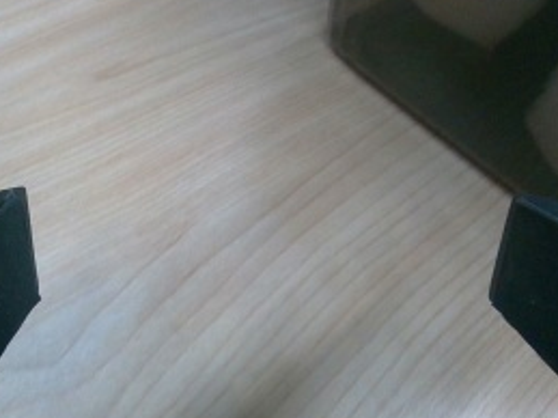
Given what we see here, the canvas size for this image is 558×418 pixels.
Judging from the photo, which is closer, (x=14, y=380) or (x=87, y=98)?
(x=14, y=380)

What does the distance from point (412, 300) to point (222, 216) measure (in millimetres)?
73

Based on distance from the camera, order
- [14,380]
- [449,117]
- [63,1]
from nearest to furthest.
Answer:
[14,380], [449,117], [63,1]

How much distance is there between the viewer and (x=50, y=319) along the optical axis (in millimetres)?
147

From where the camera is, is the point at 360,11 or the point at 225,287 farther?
the point at 360,11

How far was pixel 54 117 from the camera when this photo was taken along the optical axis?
19.1cm

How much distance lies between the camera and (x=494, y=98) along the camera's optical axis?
179 mm

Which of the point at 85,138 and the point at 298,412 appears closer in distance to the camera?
the point at 298,412

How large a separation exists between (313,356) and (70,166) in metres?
0.117

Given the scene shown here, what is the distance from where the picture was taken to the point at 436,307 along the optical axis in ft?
0.550

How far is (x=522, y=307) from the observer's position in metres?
0.090

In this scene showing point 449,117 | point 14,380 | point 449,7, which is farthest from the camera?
point 449,117

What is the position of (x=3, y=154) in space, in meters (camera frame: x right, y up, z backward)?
(-0.113, 0.022, -0.179)

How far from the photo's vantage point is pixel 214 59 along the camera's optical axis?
0.221 metres

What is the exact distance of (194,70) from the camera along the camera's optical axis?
216mm

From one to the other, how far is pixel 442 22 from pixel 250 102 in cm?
8.1

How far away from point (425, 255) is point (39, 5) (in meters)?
0.224

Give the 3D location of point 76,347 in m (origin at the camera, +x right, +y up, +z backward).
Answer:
(-0.065, -0.045, -0.144)

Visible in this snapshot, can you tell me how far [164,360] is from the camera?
5.75 inches

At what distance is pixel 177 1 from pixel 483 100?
16.0cm

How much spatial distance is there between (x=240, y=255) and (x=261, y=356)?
36 mm

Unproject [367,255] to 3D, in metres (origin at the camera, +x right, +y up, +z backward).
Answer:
(0.031, -0.017, -0.175)

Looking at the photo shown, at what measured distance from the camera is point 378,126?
0.686 feet
